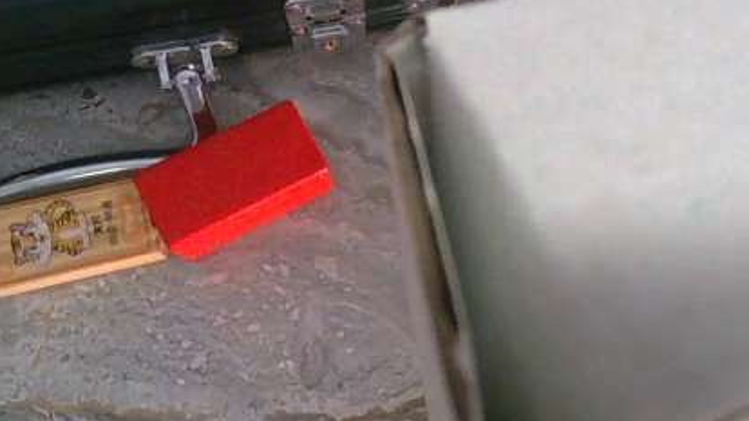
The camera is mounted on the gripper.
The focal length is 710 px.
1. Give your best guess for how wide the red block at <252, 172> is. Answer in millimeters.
About 35 millimeters.
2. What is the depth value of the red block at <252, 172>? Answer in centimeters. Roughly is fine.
About 24 centimeters.
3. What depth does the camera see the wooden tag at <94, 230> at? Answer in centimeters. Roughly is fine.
About 25 centimeters.
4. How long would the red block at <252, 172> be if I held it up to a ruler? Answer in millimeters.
About 59 millimeters.
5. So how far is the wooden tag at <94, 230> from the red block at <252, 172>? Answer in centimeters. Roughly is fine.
About 6 centimeters.
